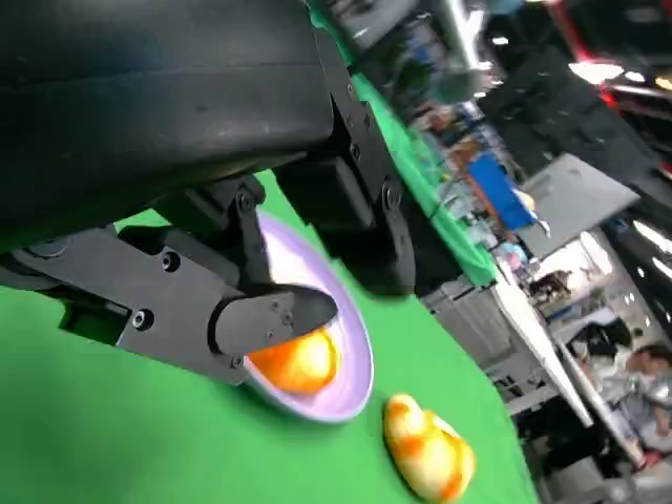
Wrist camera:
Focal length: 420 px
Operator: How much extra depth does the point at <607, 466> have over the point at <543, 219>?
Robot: 0.92 m.
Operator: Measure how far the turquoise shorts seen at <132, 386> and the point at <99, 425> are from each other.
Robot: Can't see any turquoise shorts.
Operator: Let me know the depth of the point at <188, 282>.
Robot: 0.10 m.
